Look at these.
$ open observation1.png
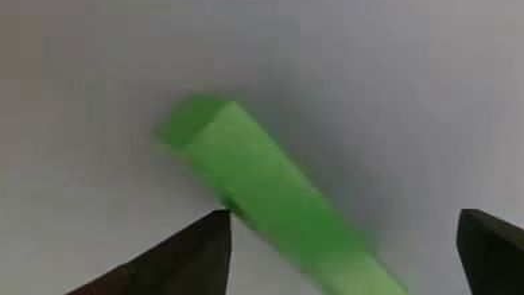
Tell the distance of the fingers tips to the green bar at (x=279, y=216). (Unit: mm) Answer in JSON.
{"value_mm": 22}
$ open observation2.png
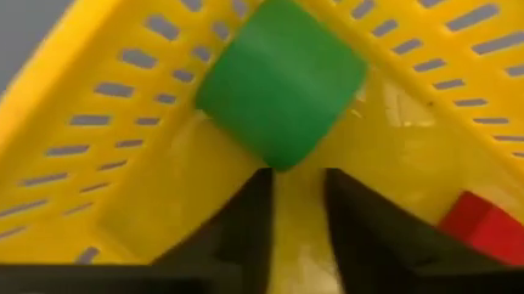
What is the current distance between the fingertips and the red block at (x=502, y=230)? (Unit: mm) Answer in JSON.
{"value_mm": 59}
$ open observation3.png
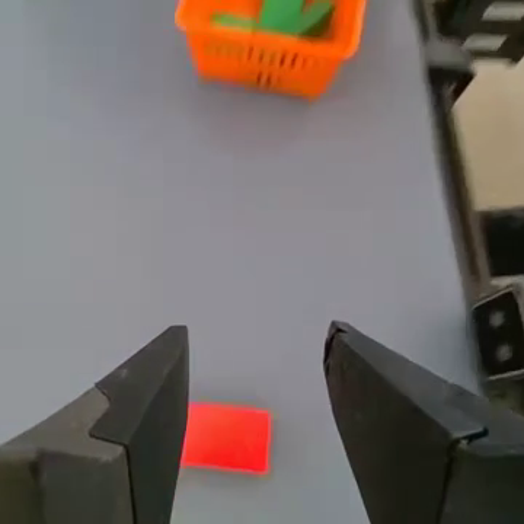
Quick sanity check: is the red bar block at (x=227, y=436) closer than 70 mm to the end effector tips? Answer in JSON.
{"value": false}
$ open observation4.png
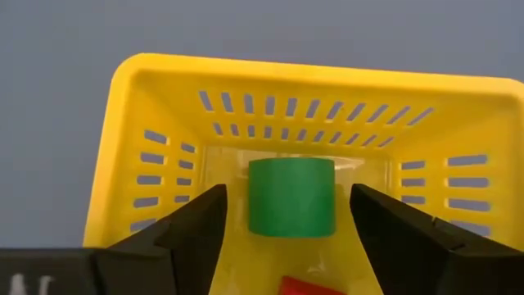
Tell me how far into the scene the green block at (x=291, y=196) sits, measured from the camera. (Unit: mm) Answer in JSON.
{"value_mm": 96}
